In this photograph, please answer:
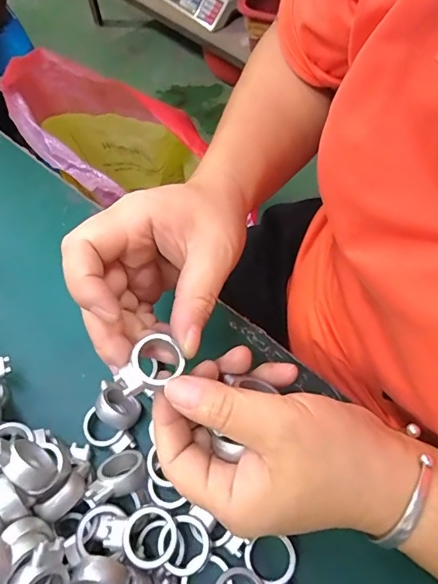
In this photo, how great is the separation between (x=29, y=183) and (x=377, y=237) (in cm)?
28.7

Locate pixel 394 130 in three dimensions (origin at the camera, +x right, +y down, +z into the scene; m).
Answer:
(0.086, -0.079, 0.216)

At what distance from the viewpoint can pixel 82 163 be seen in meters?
0.560

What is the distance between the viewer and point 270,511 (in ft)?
0.613

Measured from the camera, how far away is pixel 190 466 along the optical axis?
0.664ft

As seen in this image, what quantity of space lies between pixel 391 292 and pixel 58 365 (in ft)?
0.694

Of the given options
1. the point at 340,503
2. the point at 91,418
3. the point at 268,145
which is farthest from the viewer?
the point at 268,145

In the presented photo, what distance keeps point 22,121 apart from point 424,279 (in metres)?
0.548

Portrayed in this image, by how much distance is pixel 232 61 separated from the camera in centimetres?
135.6

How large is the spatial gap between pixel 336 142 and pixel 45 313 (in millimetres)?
226

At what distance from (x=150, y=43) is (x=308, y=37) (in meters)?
1.598

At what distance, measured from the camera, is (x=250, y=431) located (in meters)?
0.190

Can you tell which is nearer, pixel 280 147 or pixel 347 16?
pixel 347 16

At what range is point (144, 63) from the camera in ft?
5.370

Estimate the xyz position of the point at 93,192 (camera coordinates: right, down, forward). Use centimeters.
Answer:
(-15.6, -12.4, 54.4)

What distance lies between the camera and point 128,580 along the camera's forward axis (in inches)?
8.22

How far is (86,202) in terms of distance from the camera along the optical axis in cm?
35.2

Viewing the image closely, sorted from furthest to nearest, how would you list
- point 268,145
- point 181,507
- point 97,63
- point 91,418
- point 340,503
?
1. point 97,63
2. point 268,145
3. point 91,418
4. point 181,507
5. point 340,503

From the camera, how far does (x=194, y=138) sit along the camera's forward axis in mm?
532

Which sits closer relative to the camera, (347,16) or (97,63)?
(347,16)

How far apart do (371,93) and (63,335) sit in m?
0.242

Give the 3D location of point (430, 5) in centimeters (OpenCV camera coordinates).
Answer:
(8.7, -11.9, 18.0)

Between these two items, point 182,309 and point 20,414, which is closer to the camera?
point 182,309
